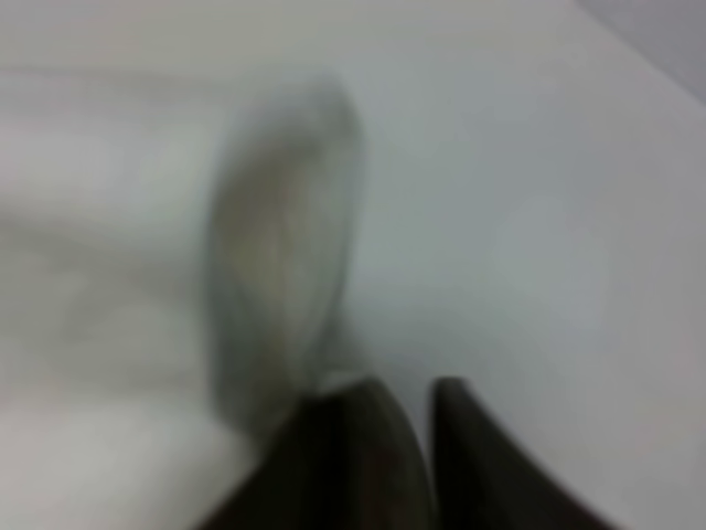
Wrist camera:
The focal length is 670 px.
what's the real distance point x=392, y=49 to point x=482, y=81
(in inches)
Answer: 1.6 inches
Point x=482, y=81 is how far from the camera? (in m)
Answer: 0.283 meters
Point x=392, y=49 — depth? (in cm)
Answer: 27.4 centimeters
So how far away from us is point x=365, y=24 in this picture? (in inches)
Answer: 10.8 inches
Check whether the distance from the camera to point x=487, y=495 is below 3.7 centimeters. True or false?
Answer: false
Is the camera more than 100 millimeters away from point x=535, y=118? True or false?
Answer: true
